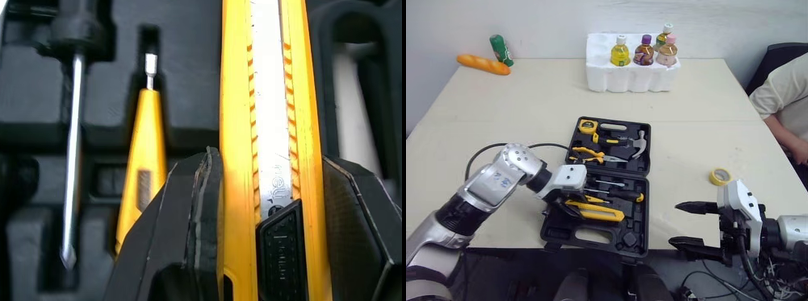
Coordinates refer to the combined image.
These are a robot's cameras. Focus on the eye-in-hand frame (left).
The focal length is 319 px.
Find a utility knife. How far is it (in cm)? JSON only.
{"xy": [269, 163], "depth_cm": 9.6}
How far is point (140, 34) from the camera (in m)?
0.124
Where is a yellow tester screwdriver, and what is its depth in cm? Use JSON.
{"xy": [143, 156], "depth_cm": 11.5}
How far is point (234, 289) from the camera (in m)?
0.083
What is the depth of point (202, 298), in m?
0.060
